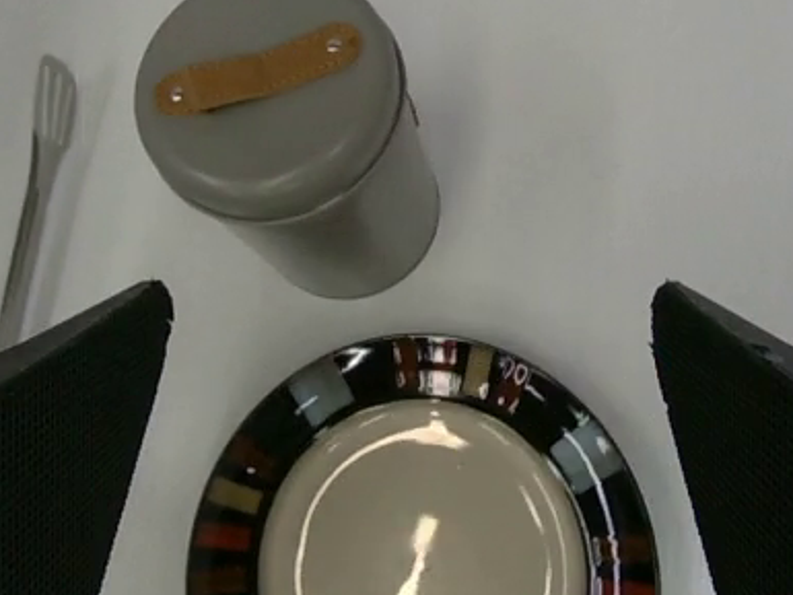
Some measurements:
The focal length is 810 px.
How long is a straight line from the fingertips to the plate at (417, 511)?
289 mm.
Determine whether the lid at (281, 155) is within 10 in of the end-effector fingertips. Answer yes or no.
Yes.
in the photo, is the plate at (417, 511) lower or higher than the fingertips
Lower.
